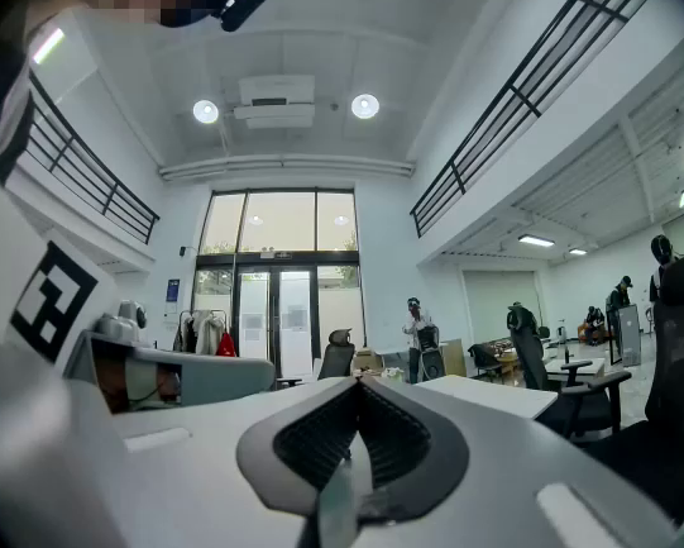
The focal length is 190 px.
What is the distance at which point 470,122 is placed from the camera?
2.032 m

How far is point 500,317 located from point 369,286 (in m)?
3.064

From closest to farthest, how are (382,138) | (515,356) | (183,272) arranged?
(515,356) < (183,272) < (382,138)

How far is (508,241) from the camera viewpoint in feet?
9.158

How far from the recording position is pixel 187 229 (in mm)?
3554

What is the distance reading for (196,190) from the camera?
3864 mm

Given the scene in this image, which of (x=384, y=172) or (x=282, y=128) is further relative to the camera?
(x=384, y=172)

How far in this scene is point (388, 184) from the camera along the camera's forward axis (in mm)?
4292

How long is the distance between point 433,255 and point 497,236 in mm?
1301

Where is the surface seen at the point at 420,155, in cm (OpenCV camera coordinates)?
(166.6, -263.0, 361.5)

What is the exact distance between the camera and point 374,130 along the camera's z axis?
3.616 metres

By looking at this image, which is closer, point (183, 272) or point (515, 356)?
point (515, 356)

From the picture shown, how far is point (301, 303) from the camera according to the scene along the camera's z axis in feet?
11.847

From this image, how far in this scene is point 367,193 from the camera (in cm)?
419.7

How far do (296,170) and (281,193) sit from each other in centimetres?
66.5

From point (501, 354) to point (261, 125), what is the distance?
6.612 meters

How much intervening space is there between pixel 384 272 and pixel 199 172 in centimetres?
475.5

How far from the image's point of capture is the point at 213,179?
153.86 inches

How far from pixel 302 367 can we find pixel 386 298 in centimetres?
201.3

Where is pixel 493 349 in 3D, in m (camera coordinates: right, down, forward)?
(2.978, 1.488, 2.936)

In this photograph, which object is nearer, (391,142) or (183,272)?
(183,272)

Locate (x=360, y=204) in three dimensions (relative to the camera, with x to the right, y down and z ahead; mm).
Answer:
(407, -1549, 4104)

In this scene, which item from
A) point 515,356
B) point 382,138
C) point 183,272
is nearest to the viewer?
point 515,356
